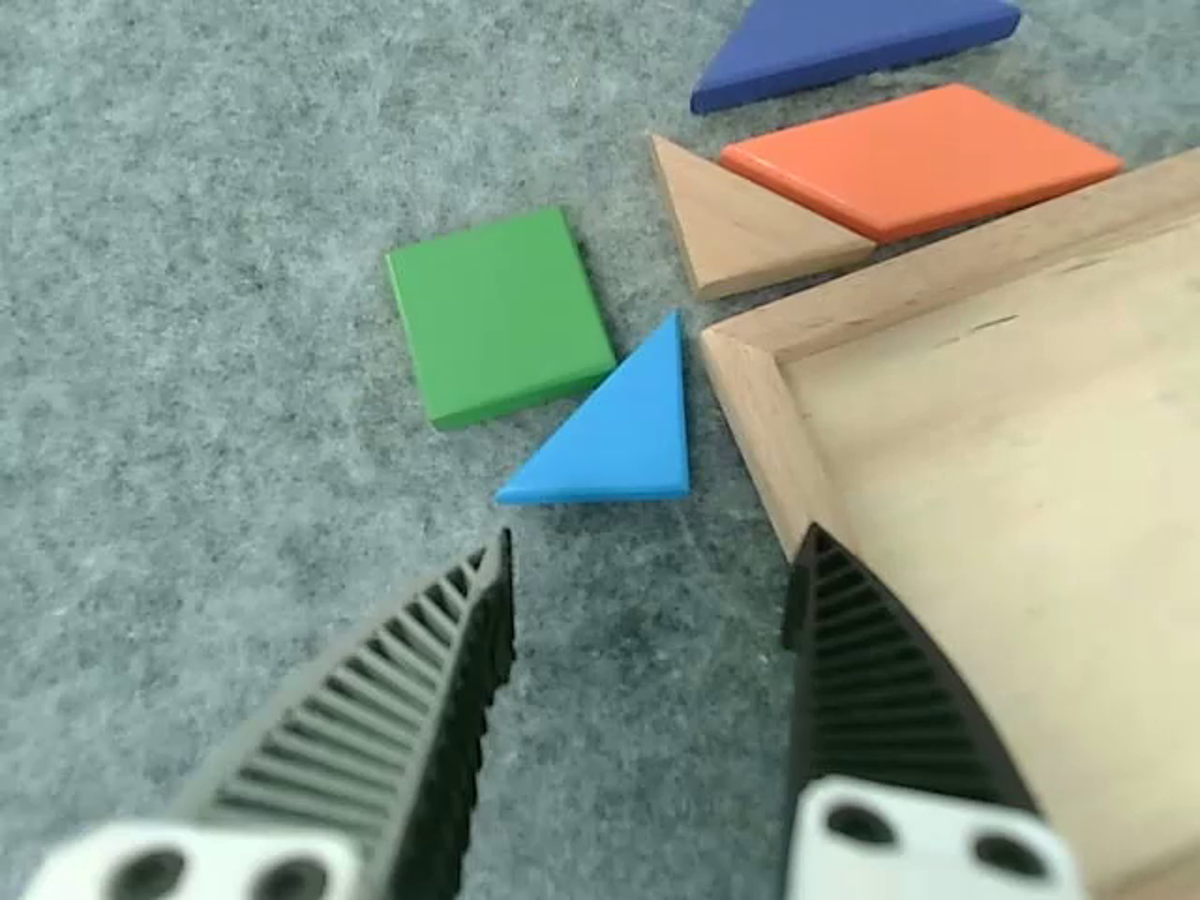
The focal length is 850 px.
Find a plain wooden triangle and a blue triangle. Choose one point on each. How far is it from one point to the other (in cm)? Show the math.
Plain wooden triangle: pixel (743, 225), depth ≈ 14.8 cm
Blue triangle: pixel (615, 441), depth ≈ 13.1 cm
Difference in the image plane ≈ 4.4 cm
Depth difference = 14.8 − 13.1 = 1.7 cm
Straight-line distance = √(difference in the image plane² + depth difference²) = √(4.4² + 1.7²) = 4.7 cm
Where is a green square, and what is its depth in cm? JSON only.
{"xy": [499, 314], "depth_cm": 14.1}
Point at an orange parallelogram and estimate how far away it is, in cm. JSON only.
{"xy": [919, 160], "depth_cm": 15.3}
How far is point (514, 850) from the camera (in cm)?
13.0
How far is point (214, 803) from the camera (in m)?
0.078
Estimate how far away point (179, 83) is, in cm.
15.9
